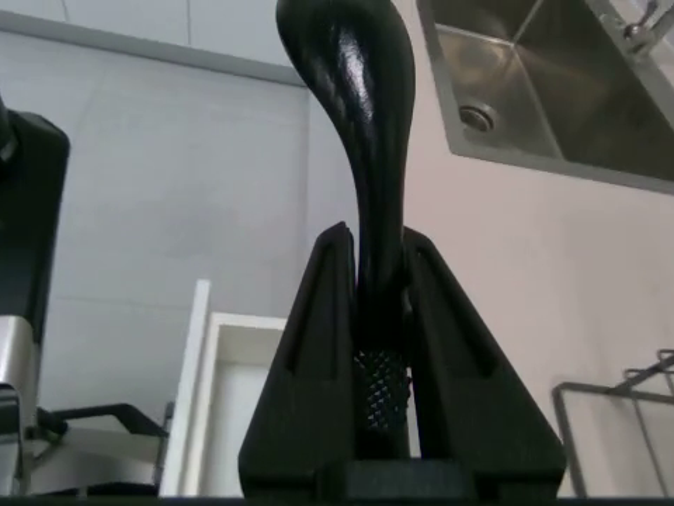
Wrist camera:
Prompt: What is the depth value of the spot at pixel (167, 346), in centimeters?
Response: 113.5cm.

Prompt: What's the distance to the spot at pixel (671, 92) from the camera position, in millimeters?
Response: 750mm.

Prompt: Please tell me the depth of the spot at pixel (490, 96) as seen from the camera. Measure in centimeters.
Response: 94.8cm.

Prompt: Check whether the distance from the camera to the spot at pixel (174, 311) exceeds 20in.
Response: Yes.

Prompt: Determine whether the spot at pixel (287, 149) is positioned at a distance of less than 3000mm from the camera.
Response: Yes.

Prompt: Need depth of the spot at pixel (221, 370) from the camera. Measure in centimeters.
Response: 74.0cm.

